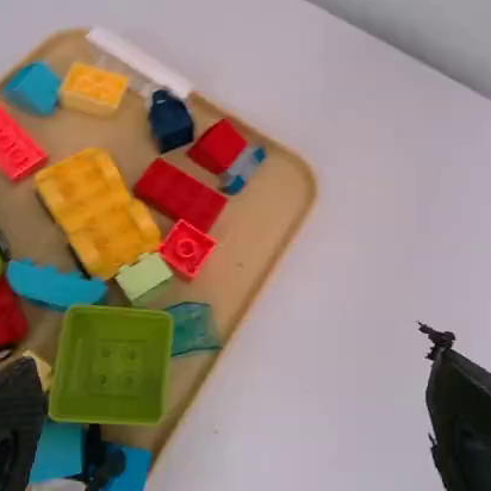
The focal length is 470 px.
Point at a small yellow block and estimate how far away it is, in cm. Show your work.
Pixel: (92, 89)
Edges: (62, 82), (122, 97)
Size in pixels = √((122 − 62)² + (97 − 82)²) = 62 px
Actual size ≈ 5.0 cm
Depth = focal length × actual size ÷ size in pixels = 470 × 5.0 ÷ 62 = 37.9 cm
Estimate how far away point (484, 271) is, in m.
0.39
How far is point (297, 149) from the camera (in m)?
0.41
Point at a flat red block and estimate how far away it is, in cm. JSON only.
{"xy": [181, 192], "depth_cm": 34.8}
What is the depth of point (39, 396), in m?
0.09
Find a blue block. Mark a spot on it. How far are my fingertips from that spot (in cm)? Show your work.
Where the fingertips would meet: at (235, 378), depth ≈ 9.5 cm
Blue block: at (33, 87), depth ≈ 36.1 cm
Ahead = object depth − fingertip depth = 36.1 − 9.5 = 26.6 cm
Right of the fingertips ≈ -15.6 cm
Down from the fingertips ≈ -13.0 cm
Distance = √(ahead² + right² + down²) = √(26.6² + (-15.6)² + (-13.0)²) = 33.5 cm
